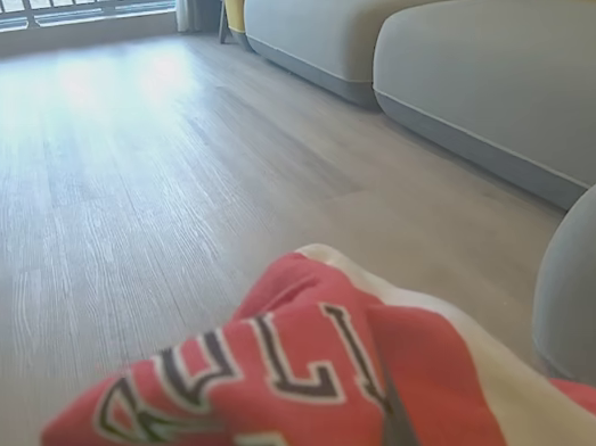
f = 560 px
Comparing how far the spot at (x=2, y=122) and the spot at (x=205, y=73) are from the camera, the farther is the spot at (x=205, y=73).
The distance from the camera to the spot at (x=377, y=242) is 1.1 metres.
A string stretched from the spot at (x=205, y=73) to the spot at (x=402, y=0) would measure 1.1 metres.
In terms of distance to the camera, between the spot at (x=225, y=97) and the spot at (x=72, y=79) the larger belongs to the spot at (x=72, y=79).
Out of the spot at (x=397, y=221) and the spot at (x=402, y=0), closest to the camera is the spot at (x=397, y=221).
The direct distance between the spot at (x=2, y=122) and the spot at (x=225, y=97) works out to 0.8 metres.
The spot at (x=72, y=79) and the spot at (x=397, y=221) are 2.0 metres apart.
